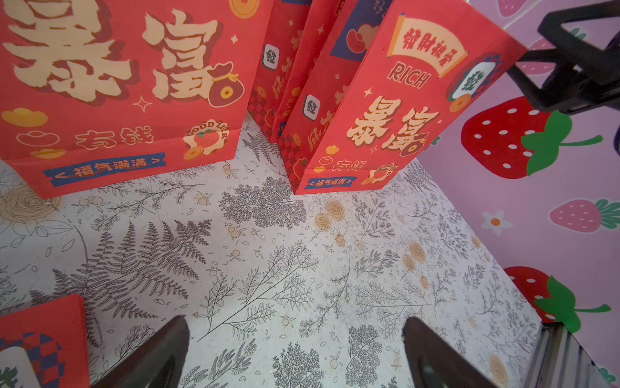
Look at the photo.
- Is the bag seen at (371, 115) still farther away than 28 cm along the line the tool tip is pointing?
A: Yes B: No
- B
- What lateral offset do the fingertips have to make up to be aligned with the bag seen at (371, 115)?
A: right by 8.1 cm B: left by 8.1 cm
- A
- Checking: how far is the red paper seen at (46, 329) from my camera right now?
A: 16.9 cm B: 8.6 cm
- A
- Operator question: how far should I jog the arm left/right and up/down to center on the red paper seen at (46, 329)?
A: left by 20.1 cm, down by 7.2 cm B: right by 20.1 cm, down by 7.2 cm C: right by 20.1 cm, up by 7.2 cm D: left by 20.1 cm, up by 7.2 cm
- A
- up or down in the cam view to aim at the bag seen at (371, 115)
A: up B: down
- A
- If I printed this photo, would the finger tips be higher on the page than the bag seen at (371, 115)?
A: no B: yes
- A
